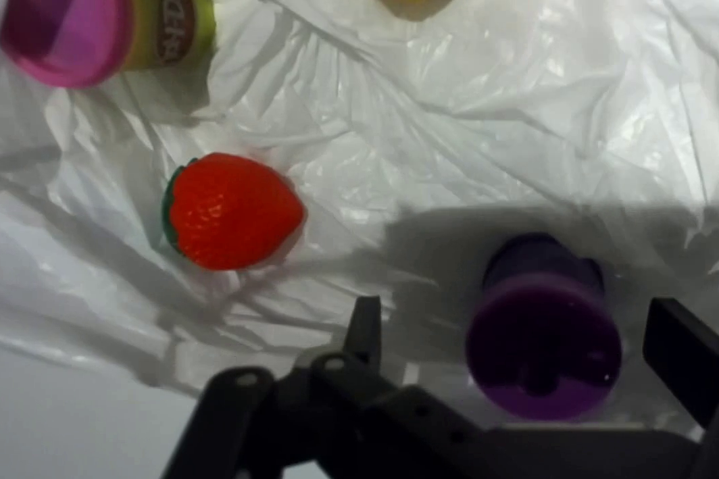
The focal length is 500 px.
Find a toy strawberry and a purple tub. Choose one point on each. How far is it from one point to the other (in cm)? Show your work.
Toy strawberry: at (233, 213), depth ≈ 17.1 cm
Purple tub: at (544, 344), depth ≈ 14.4 cm
Difference across the image ≈ 10.8 cm
Depth difference = 17.1 − 14.4 = 2.7 cm
Straight-line distance = √(difference across the image² + depth difference²) = √(10.8² + 2.7²) = 11.1 cm
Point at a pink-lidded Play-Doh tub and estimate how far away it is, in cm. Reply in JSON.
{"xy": [71, 39], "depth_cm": 14.8}
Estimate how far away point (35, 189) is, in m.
0.18
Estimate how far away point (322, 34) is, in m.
0.17
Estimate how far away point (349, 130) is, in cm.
18.5
